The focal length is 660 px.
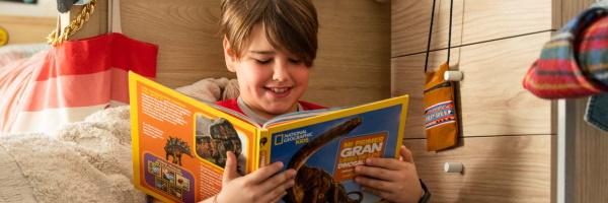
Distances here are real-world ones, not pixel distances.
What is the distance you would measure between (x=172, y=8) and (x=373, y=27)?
511mm

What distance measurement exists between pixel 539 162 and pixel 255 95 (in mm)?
483

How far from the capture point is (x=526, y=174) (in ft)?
3.68

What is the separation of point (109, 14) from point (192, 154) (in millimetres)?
475

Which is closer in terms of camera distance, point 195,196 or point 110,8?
point 195,196

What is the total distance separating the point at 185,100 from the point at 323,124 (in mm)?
196

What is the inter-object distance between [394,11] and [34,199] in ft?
3.01

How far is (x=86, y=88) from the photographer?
1.27 m

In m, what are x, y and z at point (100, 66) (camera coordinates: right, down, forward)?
(-0.39, -0.07, 1.28)

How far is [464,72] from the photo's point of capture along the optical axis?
1.27 metres

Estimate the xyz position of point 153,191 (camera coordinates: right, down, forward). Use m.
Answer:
(-0.24, 0.14, 1.04)

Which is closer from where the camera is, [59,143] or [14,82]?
[59,143]

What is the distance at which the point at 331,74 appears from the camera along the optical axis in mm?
1584

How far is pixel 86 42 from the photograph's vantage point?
4.14ft

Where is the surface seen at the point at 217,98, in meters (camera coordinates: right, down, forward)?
(-0.18, -0.01, 1.39)

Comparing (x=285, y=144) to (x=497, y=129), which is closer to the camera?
(x=285, y=144)

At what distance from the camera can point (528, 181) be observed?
1.12 metres

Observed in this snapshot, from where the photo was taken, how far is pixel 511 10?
3.83 ft

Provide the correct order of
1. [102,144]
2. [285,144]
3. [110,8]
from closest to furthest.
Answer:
[285,144] < [102,144] < [110,8]

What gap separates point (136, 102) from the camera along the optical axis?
99 centimetres

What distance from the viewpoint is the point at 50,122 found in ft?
4.09

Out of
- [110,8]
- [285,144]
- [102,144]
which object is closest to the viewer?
[285,144]

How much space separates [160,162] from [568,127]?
0.63 metres
